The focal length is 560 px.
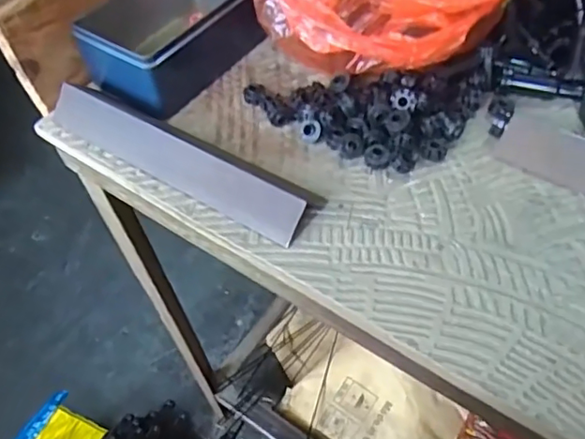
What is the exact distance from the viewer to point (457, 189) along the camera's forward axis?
0.412m

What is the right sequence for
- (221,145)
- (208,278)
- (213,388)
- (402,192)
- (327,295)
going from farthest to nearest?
(208,278), (213,388), (221,145), (402,192), (327,295)

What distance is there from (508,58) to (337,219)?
0.213m

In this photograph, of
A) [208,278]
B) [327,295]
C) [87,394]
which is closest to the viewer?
[327,295]

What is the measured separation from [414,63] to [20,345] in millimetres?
1199

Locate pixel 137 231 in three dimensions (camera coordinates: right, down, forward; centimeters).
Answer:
(-17.3, 1.3, 63.0)

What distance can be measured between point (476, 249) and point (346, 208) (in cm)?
9.4

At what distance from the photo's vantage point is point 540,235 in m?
0.384

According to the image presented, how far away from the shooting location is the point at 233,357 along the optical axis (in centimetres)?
108.8

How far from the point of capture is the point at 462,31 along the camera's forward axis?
406mm

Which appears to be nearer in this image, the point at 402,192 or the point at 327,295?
the point at 327,295

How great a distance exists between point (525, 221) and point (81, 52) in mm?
383

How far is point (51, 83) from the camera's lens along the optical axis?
1.566ft

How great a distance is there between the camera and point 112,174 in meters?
0.443

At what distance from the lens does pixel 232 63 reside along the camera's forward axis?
1.683 feet

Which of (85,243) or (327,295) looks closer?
(327,295)

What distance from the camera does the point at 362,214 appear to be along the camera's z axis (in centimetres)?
40.2

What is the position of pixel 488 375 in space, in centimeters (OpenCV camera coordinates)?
(11.3, 9.0, 32.4)

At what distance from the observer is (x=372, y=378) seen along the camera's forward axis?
1.027 metres

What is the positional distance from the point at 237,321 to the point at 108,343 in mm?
300

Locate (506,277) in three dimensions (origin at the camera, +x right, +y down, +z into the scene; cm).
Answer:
(13.9, 3.7, 36.5)

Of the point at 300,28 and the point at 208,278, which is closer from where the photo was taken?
the point at 300,28

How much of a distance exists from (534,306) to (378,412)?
0.709 m
